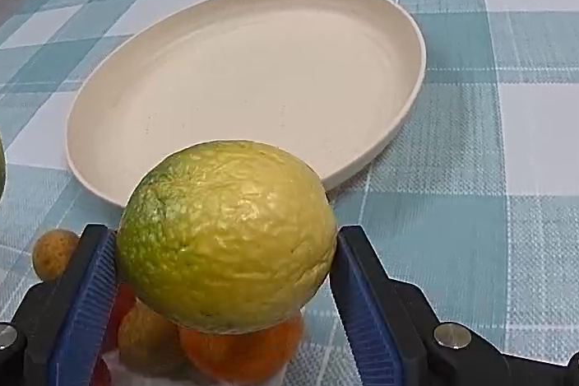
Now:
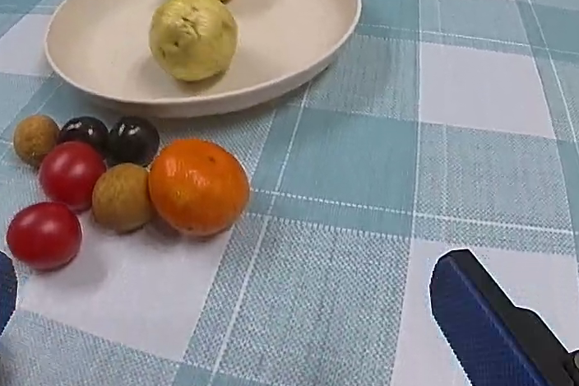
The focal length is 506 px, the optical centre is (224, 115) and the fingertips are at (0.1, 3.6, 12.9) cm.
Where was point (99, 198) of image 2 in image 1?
[124, 342]
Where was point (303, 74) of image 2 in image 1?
[367, 155]
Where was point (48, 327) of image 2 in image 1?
out of view
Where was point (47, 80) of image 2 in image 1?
[72, 178]
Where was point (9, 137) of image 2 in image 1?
[31, 252]
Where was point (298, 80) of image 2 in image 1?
[361, 162]
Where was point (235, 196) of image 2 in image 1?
[286, 324]
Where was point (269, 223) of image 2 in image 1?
[331, 356]
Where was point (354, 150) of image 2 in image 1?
[432, 245]
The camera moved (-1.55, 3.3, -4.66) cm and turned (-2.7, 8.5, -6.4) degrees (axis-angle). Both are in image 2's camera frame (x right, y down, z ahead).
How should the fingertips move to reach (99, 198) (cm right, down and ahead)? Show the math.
Match in image 1: (124, 342)
Lens distortion: too large to triangulate
Depth by eye ≈ 20.9 cm
Right of the camera ≈ -5.3 cm
Down from the camera ≈ 3.6 cm
Offset = (right, down, depth) − fingertips = (-5.3, 3.6, 20.9) − (0.1, 3.6, 12.9) = (-5.4, 0.0, 8.0) cm
Between the fingers? no
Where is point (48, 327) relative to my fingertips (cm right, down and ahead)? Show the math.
Match in image 1: out of view, so can't triangulate
Depth by eye ≈ 18.3 cm
Right of the camera ≈ -7.1 cm
Down from the camera ≈ 8.6 cm
Offset = (right, down, depth) − fingertips = (-7.1, 8.6, 18.3) − (0.1, 3.6, 12.9) = (-7.2, 5.0, 5.4) cm
Between the fingers? no
